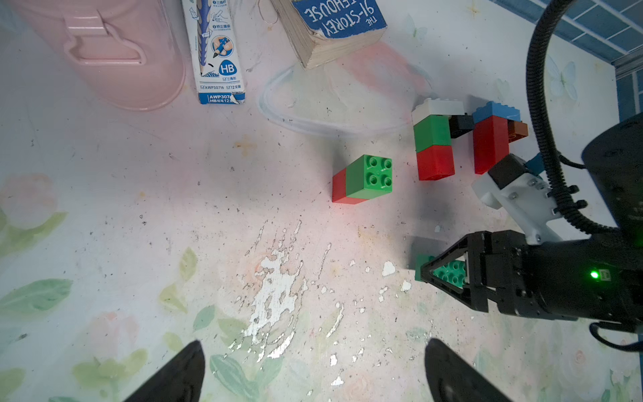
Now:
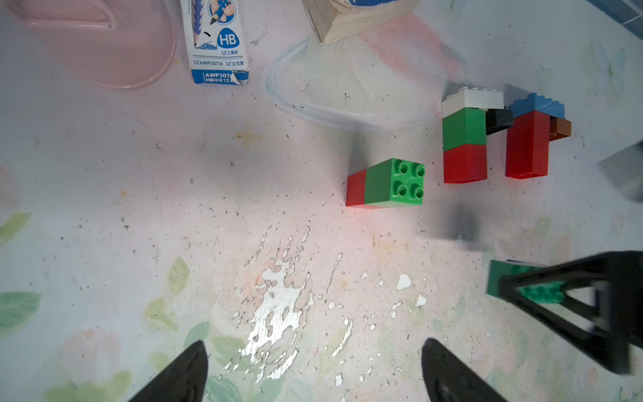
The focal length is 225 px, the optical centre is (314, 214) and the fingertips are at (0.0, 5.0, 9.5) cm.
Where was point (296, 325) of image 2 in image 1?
[292, 308]
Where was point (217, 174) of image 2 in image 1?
[220, 177]
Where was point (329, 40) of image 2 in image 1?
[311, 66]
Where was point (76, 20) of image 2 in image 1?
[115, 59]
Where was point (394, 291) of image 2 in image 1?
[380, 277]
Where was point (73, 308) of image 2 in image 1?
[98, 293]
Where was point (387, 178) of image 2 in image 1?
[361, 171]
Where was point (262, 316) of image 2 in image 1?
[261, 299]
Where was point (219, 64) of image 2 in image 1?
[221, 88]
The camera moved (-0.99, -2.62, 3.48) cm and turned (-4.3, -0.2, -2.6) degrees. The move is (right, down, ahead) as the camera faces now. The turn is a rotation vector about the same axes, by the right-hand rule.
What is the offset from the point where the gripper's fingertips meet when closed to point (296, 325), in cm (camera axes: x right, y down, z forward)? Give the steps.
Match in image 1: (292, 308)
Lens distortion: small
With the camera's turn undone = (292, 308) rotated by (4.3, 0.2, 2.6) degrees = (290, 288)
Parallax in y = 288 − 325 = -37 px
Pixels from centre = 288 − 214 = 74 px
Depth = (focal length × move down − pixels from centre × move ahead) / parallax = (225 × (-2.62) − 74 × 3.48) / (-37) = (-589.5 − 257.52) / (-37) = -847.02 / (-37) = 22.9 cm
Right of the camera ≈ -1.8 cm
Down from the camera ≈ 10.5 cm
From the fingertips = (right, down, depth) − fingertips = (-1.8, 10.5, 22.9) − (0.0, 5.0, 9.5) = (-1.8, 5.5, 13.4) cm
If I closed now, would that point be between the fingertips? no
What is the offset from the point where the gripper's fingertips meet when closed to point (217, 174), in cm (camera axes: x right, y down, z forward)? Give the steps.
Match in image 1: (220, 177)
Lens distortion: small
With the camera's turn undone = (220, 177) rotated by (4.3, 0.2, 2.6) degrees = (222, 155)
Parallax in y = 155 − 174 = -19 px
Pixels from centre = 155 − 214 = -59 px
Depth = (focal length × move down − pixels from centre × move ahead) / parallax = (225 × (-2.62) − (-59) × 3.48) / (-19) = (-589.5 − (-205.32)) / (-19) = -384.18 / (-19) = 20.2 cm
Right of the camera ≈ -8.7 cm
Down from the camera ≈ -3.4 cm
From the fingertips = (right, down, depth) − fingertips = (-8.7, -3.4, 20.2) − (0.0, 5.0, 9.5) = (-8.7, -8.4, 10.7) cm
If I closed now, would that point be between the fingertips? no
